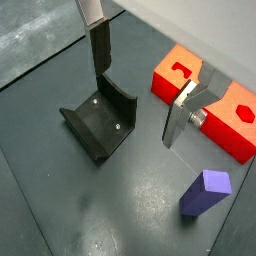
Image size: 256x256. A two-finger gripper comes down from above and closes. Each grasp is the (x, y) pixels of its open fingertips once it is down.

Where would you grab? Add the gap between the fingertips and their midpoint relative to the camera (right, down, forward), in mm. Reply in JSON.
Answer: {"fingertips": [[201, 167], [210, 219]], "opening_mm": 54, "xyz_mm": [113, 67, 217]}

